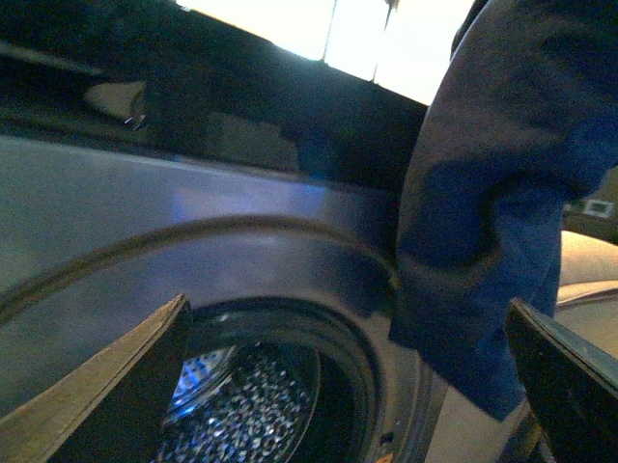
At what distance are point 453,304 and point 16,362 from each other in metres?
0.25

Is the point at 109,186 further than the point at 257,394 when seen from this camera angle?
No

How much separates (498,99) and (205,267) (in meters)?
0.20

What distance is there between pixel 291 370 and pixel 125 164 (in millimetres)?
613

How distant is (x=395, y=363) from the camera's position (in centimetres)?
39.4

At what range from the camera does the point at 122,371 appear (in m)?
0.07

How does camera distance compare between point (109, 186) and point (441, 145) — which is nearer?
point (109, 186)

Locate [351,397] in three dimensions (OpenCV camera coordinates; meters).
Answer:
(0.045, 0.168, 0.400)

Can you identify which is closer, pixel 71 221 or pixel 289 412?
pixel 71 221

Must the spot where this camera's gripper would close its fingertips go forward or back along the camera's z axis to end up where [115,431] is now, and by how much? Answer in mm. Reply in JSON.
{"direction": "back", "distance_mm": 33}

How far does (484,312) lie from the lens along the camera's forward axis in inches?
9.70

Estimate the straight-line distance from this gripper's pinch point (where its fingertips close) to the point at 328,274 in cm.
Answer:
19.6

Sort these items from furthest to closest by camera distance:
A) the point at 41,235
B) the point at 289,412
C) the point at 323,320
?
the point at 289,412 → the point at 323,320 → the point at 41,235

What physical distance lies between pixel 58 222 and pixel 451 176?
8.65 inches

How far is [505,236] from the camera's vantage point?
0.23 meters

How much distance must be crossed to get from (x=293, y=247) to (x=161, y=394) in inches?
7.45

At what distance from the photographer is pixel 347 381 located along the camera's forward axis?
1.259 feet

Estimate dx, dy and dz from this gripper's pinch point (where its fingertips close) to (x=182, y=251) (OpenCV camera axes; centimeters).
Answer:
(-8.3, -1.0, 11.9)

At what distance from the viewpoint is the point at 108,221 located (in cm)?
19.2

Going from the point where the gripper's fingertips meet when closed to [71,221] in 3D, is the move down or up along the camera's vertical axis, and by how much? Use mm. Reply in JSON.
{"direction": "up", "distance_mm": 26}

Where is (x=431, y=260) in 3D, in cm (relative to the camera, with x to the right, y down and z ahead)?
(8.5, 1.6, 26.6)

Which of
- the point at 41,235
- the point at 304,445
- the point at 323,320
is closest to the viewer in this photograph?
the point at 41,235

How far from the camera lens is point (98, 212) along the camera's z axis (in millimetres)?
188

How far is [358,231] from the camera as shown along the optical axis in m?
0.30

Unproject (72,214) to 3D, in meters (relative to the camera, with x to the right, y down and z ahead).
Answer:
(-0.112, -0.011, 0.182)

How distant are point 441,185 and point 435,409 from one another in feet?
1.11

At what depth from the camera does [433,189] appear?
25.2 centimetres
